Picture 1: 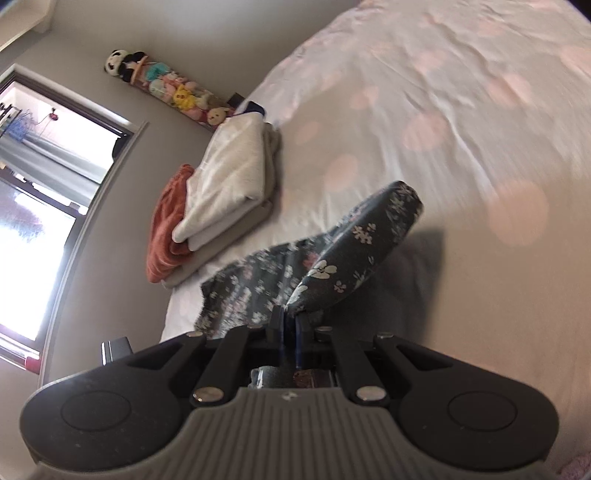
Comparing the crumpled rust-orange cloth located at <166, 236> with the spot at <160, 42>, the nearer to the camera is the crumpled rust-orange cloth located at <166, 236>.
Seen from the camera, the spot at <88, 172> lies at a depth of 194.8 cm.
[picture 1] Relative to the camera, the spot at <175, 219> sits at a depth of 64.2 cm.
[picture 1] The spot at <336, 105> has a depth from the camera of 53.7 cm.
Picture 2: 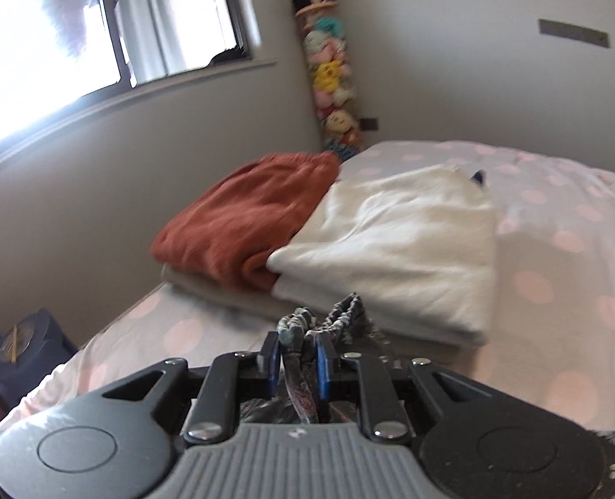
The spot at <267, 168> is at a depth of 50.3 cm.
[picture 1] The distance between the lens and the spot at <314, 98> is 62.3 cm.
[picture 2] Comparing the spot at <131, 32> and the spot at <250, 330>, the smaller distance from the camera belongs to the spot at <250, 330>.
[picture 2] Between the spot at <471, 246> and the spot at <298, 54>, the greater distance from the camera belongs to the spot at <298, 54>.
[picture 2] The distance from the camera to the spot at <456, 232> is 33.3 cm.
